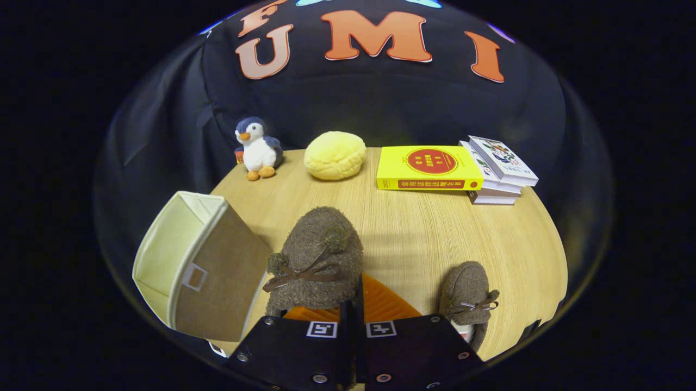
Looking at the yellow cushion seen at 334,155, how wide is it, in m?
0.157 m or so.
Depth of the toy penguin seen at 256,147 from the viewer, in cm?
47.5 cm or so.
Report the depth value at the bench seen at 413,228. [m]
Estimated at 0.342 m.
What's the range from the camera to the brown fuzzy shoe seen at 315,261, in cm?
11.9 cm, roughly.
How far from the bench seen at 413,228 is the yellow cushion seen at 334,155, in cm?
Best guess: 26.5 cm.
